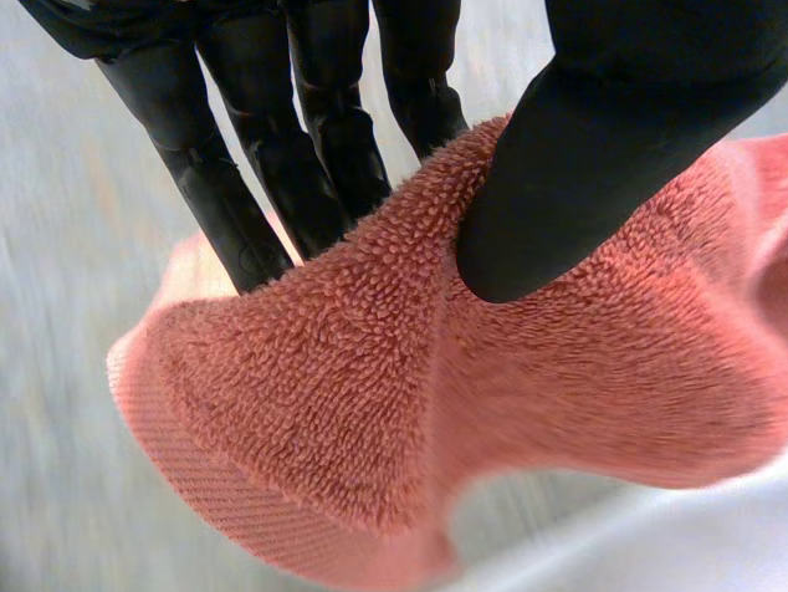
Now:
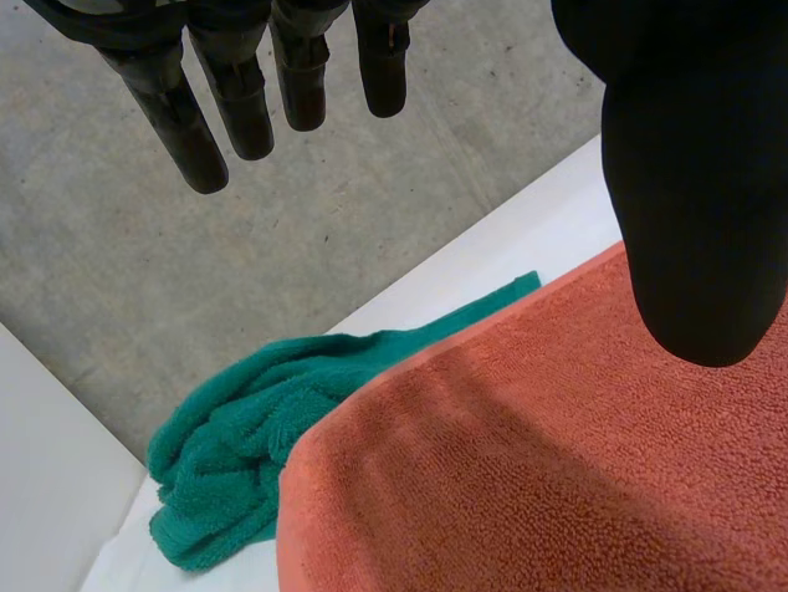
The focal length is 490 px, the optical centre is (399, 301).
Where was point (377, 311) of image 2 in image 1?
out of view
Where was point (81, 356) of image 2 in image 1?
out of view
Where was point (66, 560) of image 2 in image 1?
out of view
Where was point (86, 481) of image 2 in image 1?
out of view
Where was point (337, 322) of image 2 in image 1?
out of view
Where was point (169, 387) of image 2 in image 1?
out of view
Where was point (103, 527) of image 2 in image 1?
out of view
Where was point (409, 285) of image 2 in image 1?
out of view
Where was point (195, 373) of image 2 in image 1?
out of view
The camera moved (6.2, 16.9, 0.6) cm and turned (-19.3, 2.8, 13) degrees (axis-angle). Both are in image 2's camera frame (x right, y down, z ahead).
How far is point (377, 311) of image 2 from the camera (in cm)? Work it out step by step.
Same point in image 1: out of view, so can't triangulate
Depth ≈ 59.1 cm
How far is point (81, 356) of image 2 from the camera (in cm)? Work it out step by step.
Same point in image 1: out of view, so can't triangulate
Depth ≈ 58.7 cm
